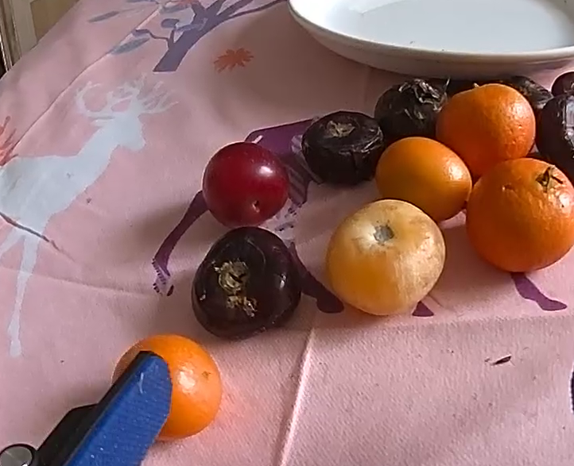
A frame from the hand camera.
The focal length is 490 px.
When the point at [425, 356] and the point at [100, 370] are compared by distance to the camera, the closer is the point at [425, 356].
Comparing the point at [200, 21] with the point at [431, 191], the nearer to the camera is the point at [431, 191].
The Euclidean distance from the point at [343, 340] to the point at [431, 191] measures 6.9 centimeters.
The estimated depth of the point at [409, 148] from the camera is 19.6 centimeters.
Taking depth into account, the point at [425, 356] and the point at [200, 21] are 39.6 centimeters apart.
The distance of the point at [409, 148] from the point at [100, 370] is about 15.9 centimeters.
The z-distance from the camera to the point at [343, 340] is 17.4 centimeters.
